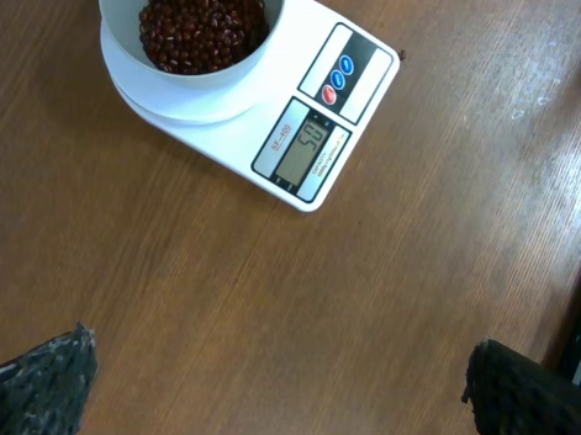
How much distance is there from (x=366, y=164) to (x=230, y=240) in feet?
0.423

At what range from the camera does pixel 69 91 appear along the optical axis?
0.334m

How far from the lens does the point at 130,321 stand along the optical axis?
0.314 meters

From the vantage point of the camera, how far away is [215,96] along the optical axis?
0.292m

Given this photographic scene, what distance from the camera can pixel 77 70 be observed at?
33.6cm

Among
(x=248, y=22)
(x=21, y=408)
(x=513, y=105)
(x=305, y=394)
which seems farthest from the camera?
(x=513, y=105)

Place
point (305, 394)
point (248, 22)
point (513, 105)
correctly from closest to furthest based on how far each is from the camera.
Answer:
point (248, 22)
point (305, 394)
point (513, 105)

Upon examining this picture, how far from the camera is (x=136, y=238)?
322mm

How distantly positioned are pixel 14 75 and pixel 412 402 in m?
0.425

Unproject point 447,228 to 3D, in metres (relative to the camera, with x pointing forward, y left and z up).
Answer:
(0.330, -0.129, -0.009)

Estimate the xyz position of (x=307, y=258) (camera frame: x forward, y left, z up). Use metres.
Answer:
(0.324, -0.014, -0.033)

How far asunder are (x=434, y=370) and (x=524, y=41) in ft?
0.962

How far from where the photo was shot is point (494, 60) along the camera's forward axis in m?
0.347

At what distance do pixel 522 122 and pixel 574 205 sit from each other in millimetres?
82

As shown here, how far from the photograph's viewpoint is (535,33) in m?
0.351

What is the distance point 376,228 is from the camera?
1.076ft

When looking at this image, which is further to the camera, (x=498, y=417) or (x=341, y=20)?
(x=341, y=20)

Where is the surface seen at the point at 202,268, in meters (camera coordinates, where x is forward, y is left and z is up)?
(0.320, 0.070, -0.040)

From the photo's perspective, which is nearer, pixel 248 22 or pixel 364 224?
pixel 248 22

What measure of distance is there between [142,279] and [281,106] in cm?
17.6

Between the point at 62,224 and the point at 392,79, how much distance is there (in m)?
0.300

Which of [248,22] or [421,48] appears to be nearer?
[248,22]

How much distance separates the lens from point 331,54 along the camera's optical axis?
32.1 cm
